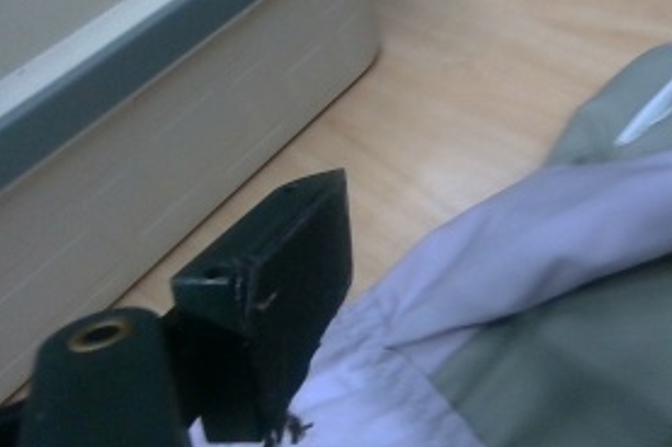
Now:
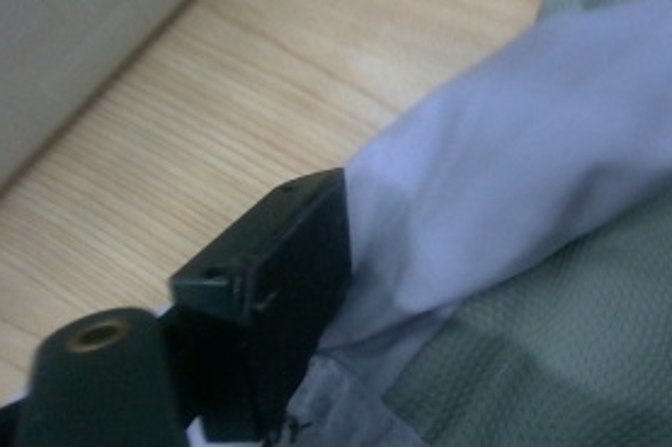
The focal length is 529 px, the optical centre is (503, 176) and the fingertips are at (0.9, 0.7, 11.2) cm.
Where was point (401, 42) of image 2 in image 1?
[455, 162]
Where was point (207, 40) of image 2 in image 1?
[325, 146]
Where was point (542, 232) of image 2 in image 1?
[528, 291]
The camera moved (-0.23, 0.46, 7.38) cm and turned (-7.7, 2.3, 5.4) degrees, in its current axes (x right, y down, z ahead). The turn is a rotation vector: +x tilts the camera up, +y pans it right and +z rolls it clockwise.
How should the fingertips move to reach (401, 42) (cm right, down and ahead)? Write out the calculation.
Match in image 1: (455, 162)
Lens distortion: small
Without the rotation = (455, 162) rotated by (7.7, -2.3, -5.4) degrees = (428, 96)
Parallax in y = 96 - 42 = 54 px
Pixels from centre = 96 - 176 = -80 px
Depth = (focal length * move down - pixels from centre * move ahead) / parallax = (529 * 0.46 - (-80) * 7.38) / 54 = (243.34 - (-590.4)) / 54 = 833.74 / 54 = 15.4 cm
Right of the camera = (x - centre x) * depth / focal length = (401 - 503) * 15.4 / 529 = -3.0 cm
Down from the camera = (y - centre y) * depth / focal length = (42 - 176) * 15.4 / 529 = -3.9 cm
Offset = (right, down, depth) - fingertips = (-3.0, -3.9, 15.4) - (0.9, 0.7, 11.2) = (-3.9, -4.6, 4.2) cm
Between the fingers? no
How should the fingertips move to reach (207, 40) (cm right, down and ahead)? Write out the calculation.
Match in image 1: (325, 146)
Lens distortion: small
Without the rotation = (325, 146) rotated by (7.7, -2.3, -5.4) degrees = (293, 91)
Parallax in x = 293 - 207 = 86 px
Pixels from centre = 293 - 503 = -210 px
Depth = (focal length * move right - pixels from centre * move ahead) / parallax = (529 * (-0.23) - (-210) * 7.38) / 86 = (-121.67 - (-1549.8)) / 86 = 1428.13 / 86 = 16.6 cm
Right of the camera = (x - centre x) * depth / focal length = (207 - 503) * 16.6 / 529 = -9.3 cm
Down from the camera = (y - centre y) * depth / focal length = (40 - 176) * 16.6 / 529 = -4.3 cm
Offset = (right, down, depth) - fingertips = (-9.3, -4.3, 16.6) - (0.9, 0.7, 11.2) = (-10.2, -5.0, 5.4) cm
Between the fingers? no
